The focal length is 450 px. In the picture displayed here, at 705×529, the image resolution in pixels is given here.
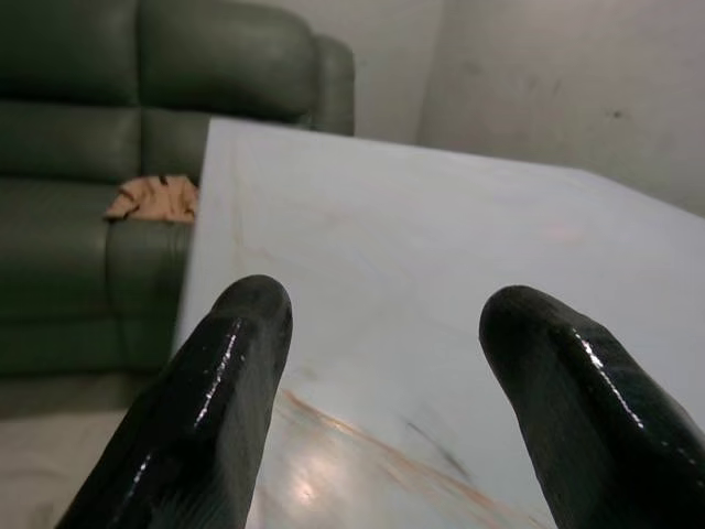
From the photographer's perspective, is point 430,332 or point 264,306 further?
point 430,332

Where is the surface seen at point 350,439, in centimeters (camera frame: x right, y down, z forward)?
(-0.2, 7.9, 20.2)

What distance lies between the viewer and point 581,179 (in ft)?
2.740

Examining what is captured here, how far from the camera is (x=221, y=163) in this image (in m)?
0.541

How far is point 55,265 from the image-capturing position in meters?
0.877

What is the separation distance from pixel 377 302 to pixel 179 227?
0.788 m

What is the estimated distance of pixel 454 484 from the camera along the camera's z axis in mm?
190

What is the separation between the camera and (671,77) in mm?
884

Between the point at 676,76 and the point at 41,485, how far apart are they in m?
1.452

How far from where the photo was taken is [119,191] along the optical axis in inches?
41.27

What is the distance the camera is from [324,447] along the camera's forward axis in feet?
0.642

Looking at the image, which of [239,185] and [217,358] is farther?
[239,185]

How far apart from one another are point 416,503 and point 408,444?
0.029 m

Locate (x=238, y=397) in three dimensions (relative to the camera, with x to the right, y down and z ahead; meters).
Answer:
(-0.017, 0.019, 0.065)

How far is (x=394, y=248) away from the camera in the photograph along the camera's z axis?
1.320 feet

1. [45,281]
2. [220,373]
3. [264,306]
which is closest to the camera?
[220,373]

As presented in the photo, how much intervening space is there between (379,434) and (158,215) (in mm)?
920

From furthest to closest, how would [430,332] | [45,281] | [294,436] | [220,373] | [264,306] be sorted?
[45,281], [430,332], [294,436], [264,306], [220,373]

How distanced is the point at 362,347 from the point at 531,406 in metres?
0.184

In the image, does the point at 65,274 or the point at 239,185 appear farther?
the point at 65,274

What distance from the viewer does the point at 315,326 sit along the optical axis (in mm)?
275

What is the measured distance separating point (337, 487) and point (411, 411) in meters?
0.059

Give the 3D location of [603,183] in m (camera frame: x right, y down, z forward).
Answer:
(0.458, -0.151, 0.828)
